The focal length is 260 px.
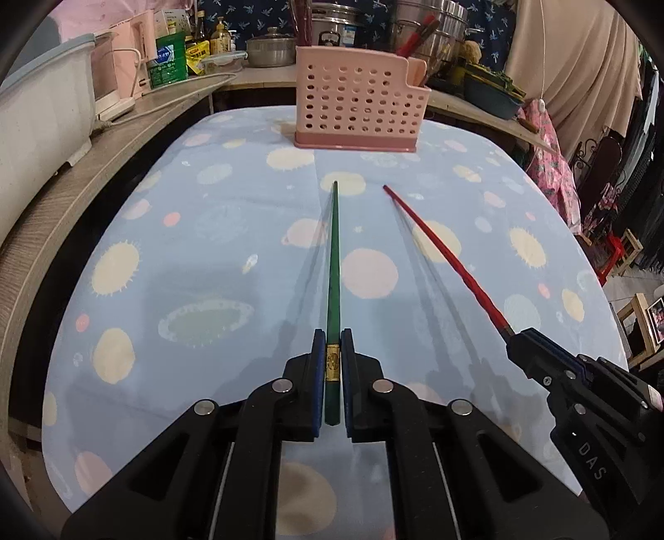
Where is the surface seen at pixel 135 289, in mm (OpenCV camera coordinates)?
(-170, 17, 170)

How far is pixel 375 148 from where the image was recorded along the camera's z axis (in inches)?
13.15

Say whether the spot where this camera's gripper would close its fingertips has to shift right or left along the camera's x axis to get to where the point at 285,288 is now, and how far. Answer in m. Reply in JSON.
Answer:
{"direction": "left", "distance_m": 0.035}

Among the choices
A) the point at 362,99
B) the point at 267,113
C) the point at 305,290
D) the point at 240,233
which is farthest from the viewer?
the point at 267,113

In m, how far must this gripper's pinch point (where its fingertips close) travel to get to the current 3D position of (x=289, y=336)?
0.05

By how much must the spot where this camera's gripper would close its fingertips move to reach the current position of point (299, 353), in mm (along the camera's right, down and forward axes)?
(-22, 20, 29)

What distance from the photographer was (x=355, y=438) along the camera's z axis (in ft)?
0.22

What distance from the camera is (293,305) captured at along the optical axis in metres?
0.18

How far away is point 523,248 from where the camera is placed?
243 mm

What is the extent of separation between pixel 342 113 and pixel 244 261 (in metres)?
0.23

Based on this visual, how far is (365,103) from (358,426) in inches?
13.37

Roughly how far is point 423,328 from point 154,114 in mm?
476

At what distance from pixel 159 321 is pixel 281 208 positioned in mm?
152

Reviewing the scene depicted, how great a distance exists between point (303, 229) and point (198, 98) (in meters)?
0.38

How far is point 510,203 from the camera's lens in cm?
29.7

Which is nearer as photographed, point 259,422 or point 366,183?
point 259,422

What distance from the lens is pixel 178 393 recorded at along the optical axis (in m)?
0.13

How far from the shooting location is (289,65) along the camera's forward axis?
667mm

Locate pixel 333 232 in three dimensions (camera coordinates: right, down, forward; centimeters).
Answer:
(0.1, -3.1, 21.2)

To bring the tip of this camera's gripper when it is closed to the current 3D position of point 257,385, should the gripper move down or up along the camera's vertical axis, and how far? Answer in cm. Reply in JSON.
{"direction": "down", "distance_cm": 3.8}

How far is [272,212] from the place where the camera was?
0.773ft

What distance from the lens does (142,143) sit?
23.9cm

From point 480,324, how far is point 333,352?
135 millimetres

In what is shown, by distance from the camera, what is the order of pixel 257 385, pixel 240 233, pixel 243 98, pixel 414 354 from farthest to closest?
pixel 243 98 → pixel 240 233 → pixel 414 354 → pixel 257 385

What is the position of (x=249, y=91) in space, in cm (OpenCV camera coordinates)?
(-21.6, -46.2, 51.8)

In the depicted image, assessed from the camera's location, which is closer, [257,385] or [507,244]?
[257,385]

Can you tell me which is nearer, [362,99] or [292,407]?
[292,407]
